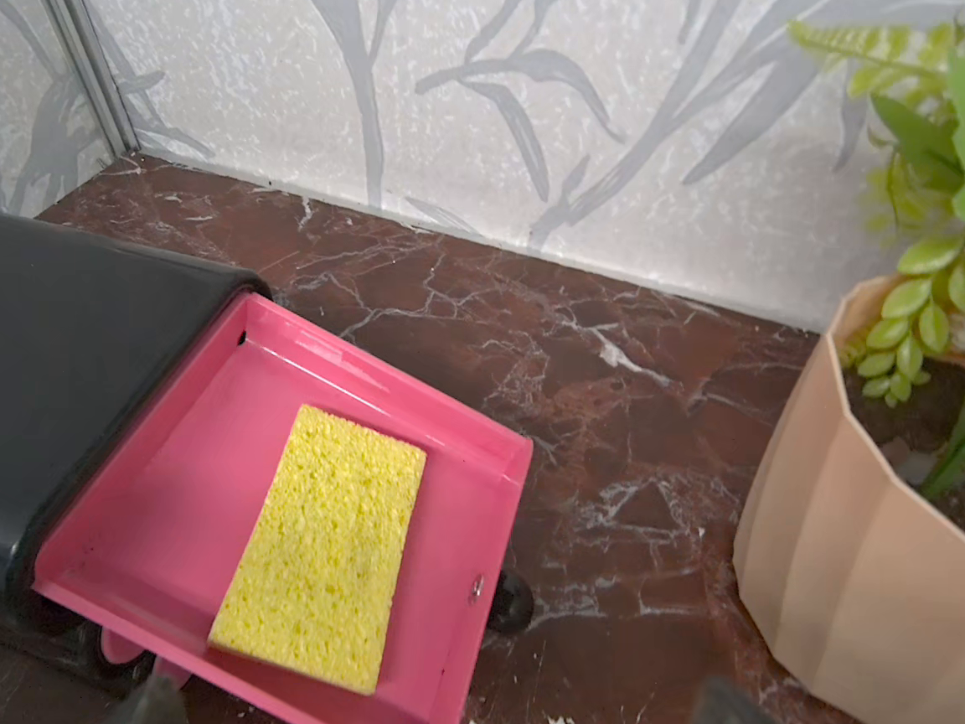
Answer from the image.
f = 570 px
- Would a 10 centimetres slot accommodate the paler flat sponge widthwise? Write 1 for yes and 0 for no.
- 1
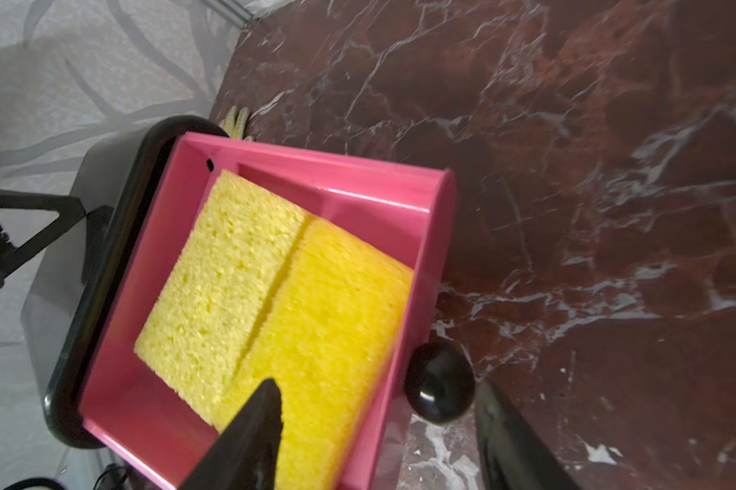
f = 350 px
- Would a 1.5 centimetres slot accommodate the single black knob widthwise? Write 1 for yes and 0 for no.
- 0
